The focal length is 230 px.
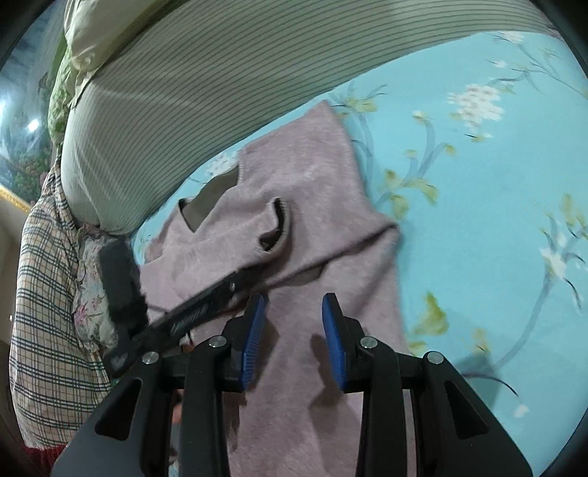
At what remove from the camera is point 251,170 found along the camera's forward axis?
31.8 cm

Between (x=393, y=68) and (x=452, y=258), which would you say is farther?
(x=393, y=68)

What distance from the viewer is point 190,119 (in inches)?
12.27

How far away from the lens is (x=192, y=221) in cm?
36.4

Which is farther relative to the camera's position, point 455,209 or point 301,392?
point 301,392

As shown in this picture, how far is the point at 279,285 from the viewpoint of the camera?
0.234 metres

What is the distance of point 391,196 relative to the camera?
18.0 centimetres

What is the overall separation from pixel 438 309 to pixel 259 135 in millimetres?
336

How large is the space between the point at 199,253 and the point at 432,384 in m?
0.329

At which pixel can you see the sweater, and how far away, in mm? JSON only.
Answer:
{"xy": [316, 206], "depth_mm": 225}

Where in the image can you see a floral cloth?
[92, 305]

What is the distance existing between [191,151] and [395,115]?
0.349 m

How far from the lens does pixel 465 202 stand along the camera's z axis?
0.138 meters

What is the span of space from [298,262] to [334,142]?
129 millimetres

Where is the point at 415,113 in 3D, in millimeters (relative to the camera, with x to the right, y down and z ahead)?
(129, -134, 183)

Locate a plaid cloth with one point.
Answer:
(44,294)

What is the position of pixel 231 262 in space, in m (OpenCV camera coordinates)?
(-0.077, 0.026, 0.279)

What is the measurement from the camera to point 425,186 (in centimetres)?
16.3

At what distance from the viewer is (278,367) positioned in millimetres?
210

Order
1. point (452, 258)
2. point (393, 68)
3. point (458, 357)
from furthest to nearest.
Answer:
point (393, 68) > point (452, 258) > point (458, 357)
